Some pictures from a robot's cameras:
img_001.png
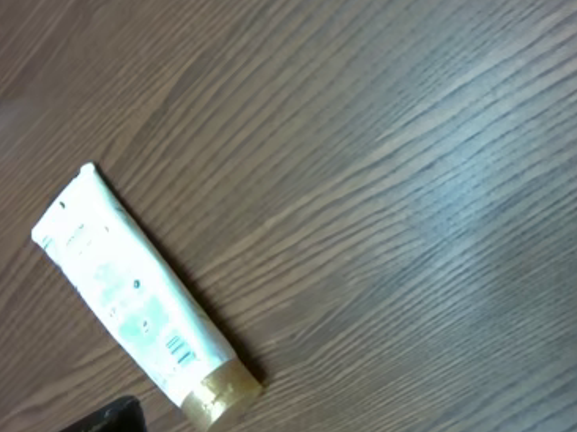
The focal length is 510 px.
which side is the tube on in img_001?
Left
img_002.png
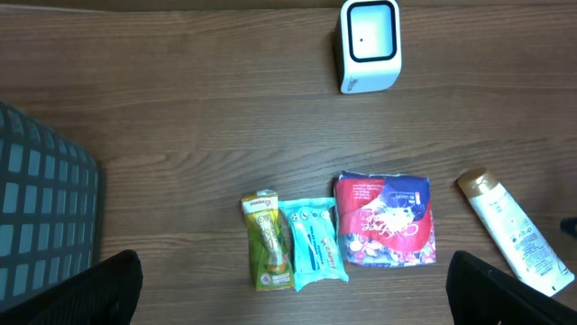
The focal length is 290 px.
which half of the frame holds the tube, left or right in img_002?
Right
